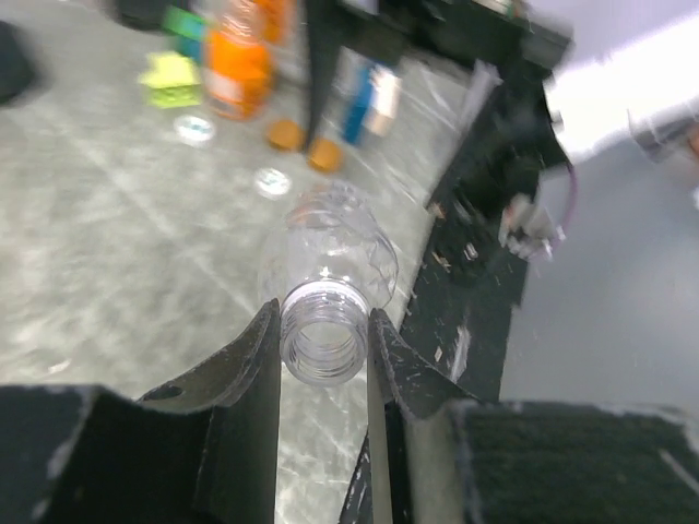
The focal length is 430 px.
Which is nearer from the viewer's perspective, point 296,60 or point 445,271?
point 445,271

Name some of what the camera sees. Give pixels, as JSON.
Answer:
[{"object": "slim clear plastic bottle", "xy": [333, 246]}]

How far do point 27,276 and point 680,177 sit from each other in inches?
33.49

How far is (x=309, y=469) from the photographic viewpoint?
1.170 feet

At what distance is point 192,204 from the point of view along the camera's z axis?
0.422m

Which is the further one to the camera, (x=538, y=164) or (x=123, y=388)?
(x=538, y=164)

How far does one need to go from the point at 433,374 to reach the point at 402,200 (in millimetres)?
421

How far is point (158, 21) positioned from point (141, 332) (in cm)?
36.2

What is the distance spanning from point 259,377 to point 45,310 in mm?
350

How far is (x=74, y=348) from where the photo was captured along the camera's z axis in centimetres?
34.5

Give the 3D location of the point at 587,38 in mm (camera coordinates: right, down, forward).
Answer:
(342, -323, 604)

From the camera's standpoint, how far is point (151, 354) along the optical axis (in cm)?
35.8

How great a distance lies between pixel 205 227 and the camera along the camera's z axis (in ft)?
1.367

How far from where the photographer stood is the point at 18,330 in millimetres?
339

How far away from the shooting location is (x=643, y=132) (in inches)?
25.57

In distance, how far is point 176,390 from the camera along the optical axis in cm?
7.6

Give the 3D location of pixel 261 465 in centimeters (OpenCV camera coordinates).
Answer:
(-1.8, 4.1, 8.7)

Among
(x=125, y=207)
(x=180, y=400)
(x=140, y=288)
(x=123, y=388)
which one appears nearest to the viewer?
(x=180, y=400)
